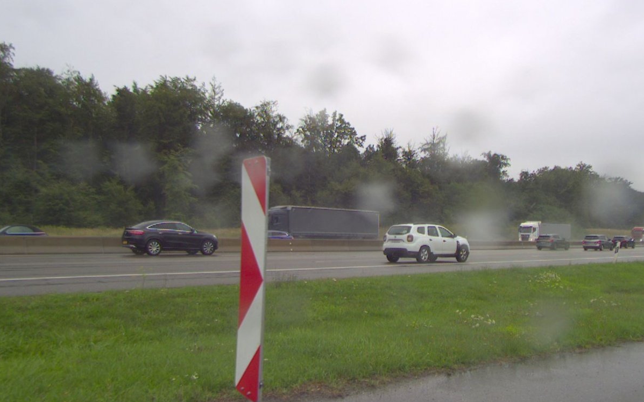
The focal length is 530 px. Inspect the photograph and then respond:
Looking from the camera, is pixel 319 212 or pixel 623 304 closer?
pixel 623 304

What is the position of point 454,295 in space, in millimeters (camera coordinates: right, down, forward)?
(2839, 1951, 11189)

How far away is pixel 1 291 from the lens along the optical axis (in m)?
7.98

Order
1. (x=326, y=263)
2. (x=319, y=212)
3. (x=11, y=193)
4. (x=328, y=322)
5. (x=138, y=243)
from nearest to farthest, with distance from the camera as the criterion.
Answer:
(x=328, y=322) < (x=326, y=263) < (x=138, y=243) < (x=319, y=212) < (x=11, y=193)

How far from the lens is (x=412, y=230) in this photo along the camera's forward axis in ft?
68.6

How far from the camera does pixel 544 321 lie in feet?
26.2

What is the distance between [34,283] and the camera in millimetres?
9456

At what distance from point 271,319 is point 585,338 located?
177 inches

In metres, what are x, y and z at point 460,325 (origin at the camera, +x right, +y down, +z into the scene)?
(1.99, 1.71, 7.45)

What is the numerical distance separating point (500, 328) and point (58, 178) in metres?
69.9

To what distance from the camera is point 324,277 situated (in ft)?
37.7

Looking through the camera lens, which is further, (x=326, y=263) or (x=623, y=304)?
(x=326, y=263)

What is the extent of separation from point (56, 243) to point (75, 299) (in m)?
20.1

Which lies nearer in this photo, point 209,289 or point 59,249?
point 209,289

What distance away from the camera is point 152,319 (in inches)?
299

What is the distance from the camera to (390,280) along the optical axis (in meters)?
11.8

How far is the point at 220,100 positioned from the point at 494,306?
9.29m

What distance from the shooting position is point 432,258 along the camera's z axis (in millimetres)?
21274

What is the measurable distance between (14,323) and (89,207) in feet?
245

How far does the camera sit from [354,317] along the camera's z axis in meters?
8.78

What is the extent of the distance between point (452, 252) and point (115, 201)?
6369cm

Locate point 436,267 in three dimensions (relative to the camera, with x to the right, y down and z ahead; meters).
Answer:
(3.19, 1.80, 14.59)

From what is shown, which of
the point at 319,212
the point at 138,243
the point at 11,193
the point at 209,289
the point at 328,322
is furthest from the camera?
the point at 11,193
